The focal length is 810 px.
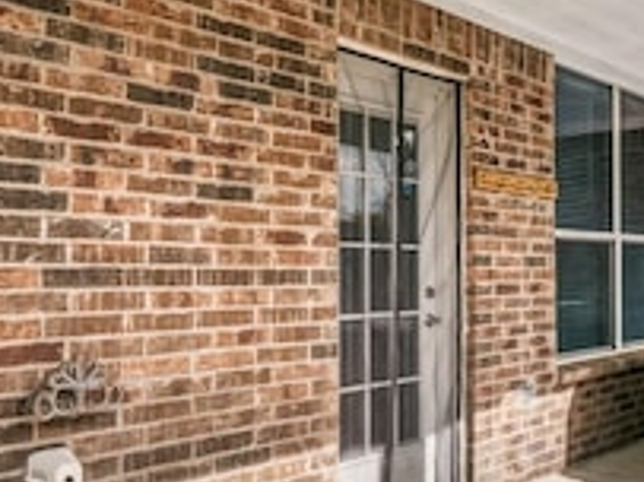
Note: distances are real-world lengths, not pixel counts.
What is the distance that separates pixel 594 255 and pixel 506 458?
1647 mm

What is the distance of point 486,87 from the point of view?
424 centimetres

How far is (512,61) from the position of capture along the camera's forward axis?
4400 mm

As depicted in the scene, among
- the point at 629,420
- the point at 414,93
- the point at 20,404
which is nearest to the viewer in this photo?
the point at 20,404

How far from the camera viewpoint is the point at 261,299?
325cm

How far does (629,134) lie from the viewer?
5.55 m

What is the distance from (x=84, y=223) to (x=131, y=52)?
23.7 inches

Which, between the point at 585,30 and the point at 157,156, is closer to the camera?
the point at 157,156

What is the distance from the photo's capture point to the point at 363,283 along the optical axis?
12.4 ft

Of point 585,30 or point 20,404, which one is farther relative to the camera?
point 585,30

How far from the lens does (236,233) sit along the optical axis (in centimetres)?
318

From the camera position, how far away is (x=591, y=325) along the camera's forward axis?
202 inches

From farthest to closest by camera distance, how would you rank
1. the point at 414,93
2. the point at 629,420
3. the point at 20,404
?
the point at 629,420
the point at 414,93
the point at 20,404

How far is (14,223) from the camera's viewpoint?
2.65m

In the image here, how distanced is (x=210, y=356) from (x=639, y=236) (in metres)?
3.64

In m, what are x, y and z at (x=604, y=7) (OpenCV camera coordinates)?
(1.48, -1.22, 4.03)

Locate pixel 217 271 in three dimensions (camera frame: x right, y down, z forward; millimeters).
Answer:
(-350, 113, 3117)

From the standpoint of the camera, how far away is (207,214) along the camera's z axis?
310 centimetres

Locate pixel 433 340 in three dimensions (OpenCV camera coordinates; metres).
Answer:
(0.58, 0.51, 4.06)

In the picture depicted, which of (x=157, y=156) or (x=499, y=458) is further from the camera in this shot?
(x=499, y=458)

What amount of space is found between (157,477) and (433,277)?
1.69m

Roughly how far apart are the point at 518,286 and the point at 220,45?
2143 mm

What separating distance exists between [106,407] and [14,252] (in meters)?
0.57
